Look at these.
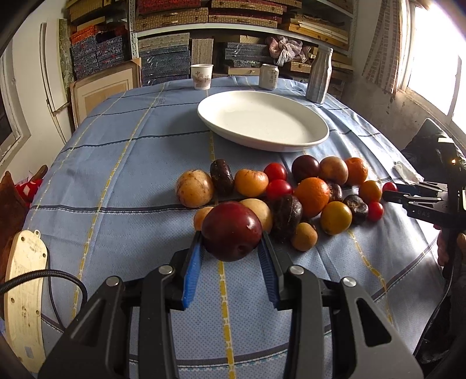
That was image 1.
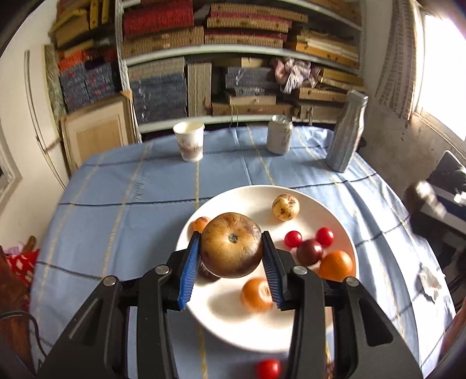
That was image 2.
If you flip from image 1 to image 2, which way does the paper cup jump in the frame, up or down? down
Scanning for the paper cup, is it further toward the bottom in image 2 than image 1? yes
